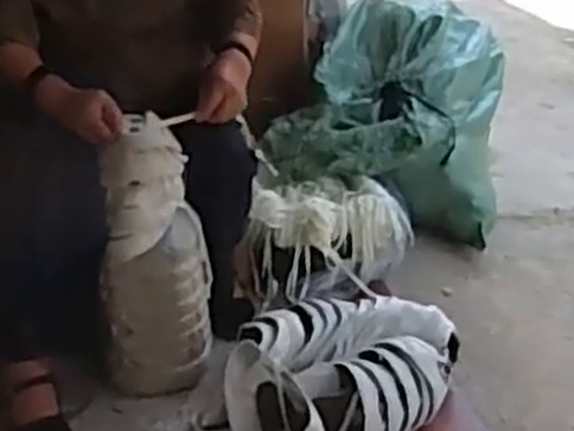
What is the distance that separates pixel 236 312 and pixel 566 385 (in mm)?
637

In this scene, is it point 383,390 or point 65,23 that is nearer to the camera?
point 383,390

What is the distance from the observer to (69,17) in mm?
1579

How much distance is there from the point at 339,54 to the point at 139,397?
1108mm

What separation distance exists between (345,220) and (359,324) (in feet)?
1.053

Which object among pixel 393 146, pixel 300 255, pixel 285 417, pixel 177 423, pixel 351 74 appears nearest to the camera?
pixel 285 417

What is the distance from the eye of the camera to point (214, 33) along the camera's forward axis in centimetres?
160.5

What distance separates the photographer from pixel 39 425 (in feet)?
4.609

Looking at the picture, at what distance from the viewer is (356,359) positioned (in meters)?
1.418

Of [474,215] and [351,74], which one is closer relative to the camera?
[474,215]

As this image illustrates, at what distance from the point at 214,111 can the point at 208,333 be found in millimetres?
391

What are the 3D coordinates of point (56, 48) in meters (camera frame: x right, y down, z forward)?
(-0.397, -0.289, 1.579)

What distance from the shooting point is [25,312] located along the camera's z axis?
1.640m

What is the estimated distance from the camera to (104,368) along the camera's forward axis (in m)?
1.557

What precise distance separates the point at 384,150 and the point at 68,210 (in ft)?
2.256

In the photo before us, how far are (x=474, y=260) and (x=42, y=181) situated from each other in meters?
0.944

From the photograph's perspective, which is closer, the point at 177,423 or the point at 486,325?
the point at 177,423

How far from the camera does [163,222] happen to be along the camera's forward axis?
4.591 feet

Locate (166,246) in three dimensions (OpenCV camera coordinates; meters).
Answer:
(-0.188, 0.048, 1.426)

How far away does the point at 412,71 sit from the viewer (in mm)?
2139

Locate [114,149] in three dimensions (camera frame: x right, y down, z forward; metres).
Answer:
(-0.260, -0.101, 1.381)

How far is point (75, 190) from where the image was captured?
1.657 meters

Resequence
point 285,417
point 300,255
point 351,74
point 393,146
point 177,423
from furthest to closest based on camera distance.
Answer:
point 351,74, point 393,146, point 300,255, point 177,423, point 285,417
